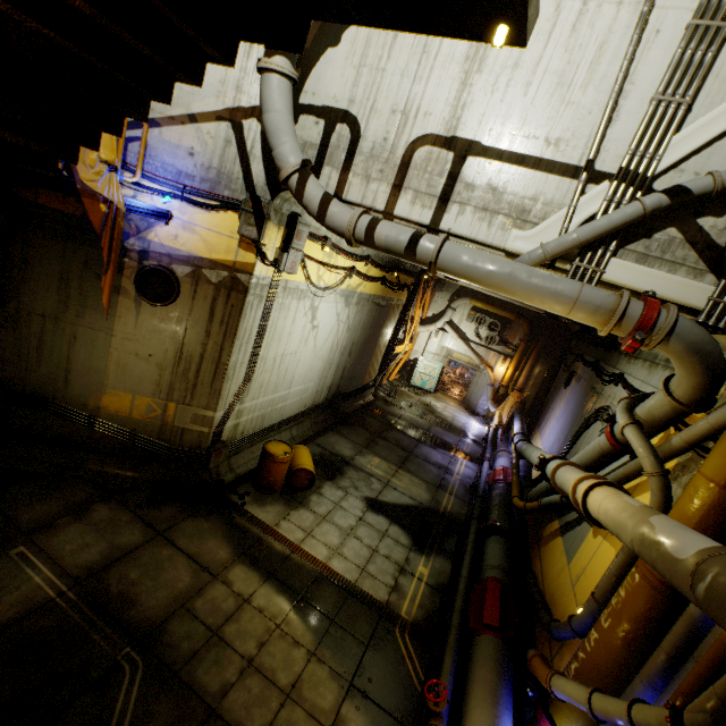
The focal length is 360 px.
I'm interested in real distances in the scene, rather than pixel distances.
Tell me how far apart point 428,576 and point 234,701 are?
16.1ft

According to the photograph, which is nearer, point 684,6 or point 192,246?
point 684,6

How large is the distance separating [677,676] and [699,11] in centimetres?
814

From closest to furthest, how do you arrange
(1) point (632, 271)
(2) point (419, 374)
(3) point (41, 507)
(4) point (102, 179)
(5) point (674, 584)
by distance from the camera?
(5) point (674, 584), (1) point (632, 271), (4) point (102, 179), (3) point (41, 507), (2) point (419, 374)

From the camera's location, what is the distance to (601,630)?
16.8 feet

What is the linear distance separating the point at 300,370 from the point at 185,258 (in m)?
4.90

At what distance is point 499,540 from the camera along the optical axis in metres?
9.76

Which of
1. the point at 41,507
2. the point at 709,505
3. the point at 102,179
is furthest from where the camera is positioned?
the point at 41,507

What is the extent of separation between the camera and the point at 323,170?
6.62 m

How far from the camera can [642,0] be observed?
4691mm

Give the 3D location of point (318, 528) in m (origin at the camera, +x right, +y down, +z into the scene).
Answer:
(-1.11, 4.09, 8.98)

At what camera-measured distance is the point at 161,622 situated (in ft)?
19.2

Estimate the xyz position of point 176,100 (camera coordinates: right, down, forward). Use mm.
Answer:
(-3305, -4651, 6430)

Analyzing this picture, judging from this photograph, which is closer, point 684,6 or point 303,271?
point 684,6

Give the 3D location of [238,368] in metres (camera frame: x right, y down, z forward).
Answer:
(-2.90, 0.12, 8.48)

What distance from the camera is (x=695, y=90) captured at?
4492 millimetres

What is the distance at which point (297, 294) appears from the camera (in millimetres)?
9406

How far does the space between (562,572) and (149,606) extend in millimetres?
8021

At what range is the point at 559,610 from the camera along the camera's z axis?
23.4ft

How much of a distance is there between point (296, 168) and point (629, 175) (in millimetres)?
4789

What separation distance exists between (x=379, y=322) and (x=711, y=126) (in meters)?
12.3

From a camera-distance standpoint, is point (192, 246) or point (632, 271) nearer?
point (632, 271)

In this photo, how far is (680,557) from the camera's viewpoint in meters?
2.82
